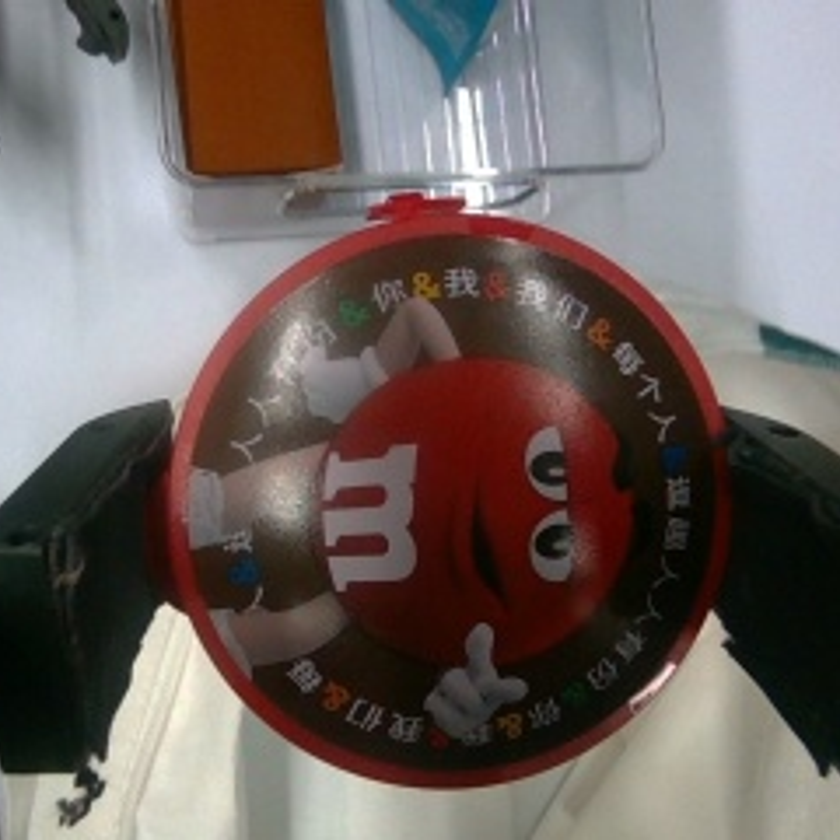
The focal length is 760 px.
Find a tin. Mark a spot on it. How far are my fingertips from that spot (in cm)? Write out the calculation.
Where the fingertips would meet: pixel (413, 463), depth ~ 11.2 cm
Tin: pixel (449, 505), depth ~ 8.8 cm
Ahead = object depth - fingertip depth = 8.8 - 11.2 = -2.4 cm
Right of the fingertips ~ 0.2 cm
Down from the fingertips ~ 0.4 cm
Straight-line distance = sqrt(ahead**2 + right**2 + down**2) = sqrt((-2.4)**2 + 0.2**2 + 0.4**2) = 2.4 cm
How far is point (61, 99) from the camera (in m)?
0.279
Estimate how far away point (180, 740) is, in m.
0.214
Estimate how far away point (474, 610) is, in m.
0.090
